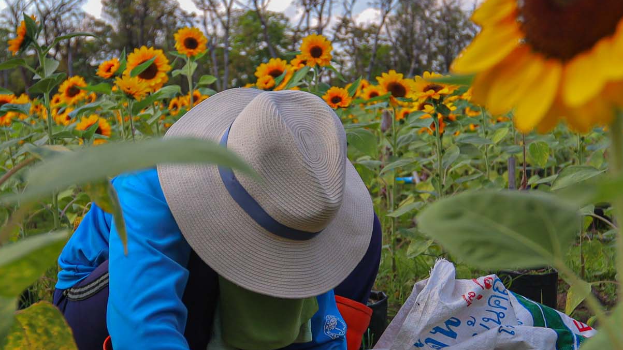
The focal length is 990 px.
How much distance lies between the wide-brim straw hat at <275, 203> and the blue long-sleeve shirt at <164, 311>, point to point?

23.5 centimetres

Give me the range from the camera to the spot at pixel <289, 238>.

155.9 centimetres

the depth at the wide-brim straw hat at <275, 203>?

149.5 centimetres

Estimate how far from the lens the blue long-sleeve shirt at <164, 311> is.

151.0 centimetres

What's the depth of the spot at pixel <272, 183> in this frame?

151.1 centimetres

